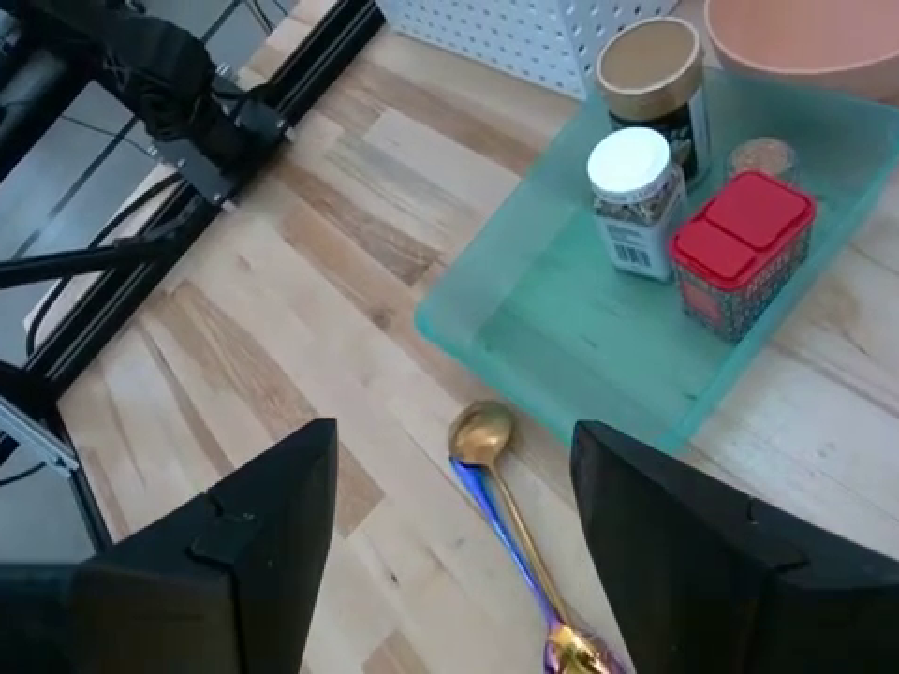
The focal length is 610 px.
left or right from the jaws to the red-lidded jar at pixel x=738, y=246: right
end effector to the white-lidded jar at pixel x=633, y=175 axial: 25.4 cm
TCP lateral offset to the white-lidded jar at pixel x=633, y=175: right: 11.8 cm
EE vertical move in image to aim at the white-lidded jar at pixel x=633, y=175: up
remaining stroke from the jaw tips to the red-lidded jar at pixel x=738, y=246: 22.3 cm
